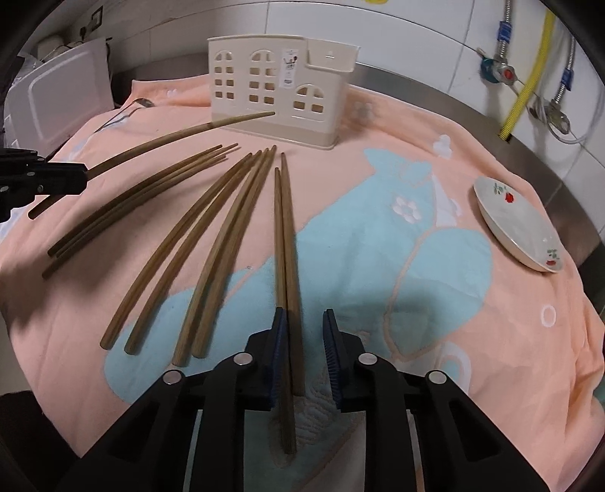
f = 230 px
Input: Range to the surface at column 462, row 199? I need it in cm.
Output: 26 centimetres.
Input: How far does the camera sit from the surface at column 204, row 352? I need it in cm.
Output: 12 centimetres.
Input: Need depth of the surface at column 384, row 223 from the camera. I need it in cm.
Output: 20 centimetres.
Input: Give me the range from the camera to the surface at column 157, row 273. I need it in cm.
Output: 14 centimetres.
Input: Please compare the surface at column 469, row 236 and the surface at column 297, row 344 and say which is nearer to the camera.
Output: The surface at column 297, row 344.
Input: What distance separates the surface at column 293, row 148 from the camera? I need it in cm.
Output: 27 centimetres.
Input: Find the real distance, not the image one, between the surface at column 204, row 352 and the surface at column 462, row 199. I need it in cm.
Output: 34 centimetres.
Input: How far are the surface at column 157, row 273 and the surface at column 384, row 223 from each other? I need it in cm.
Output: 19 centimetres.
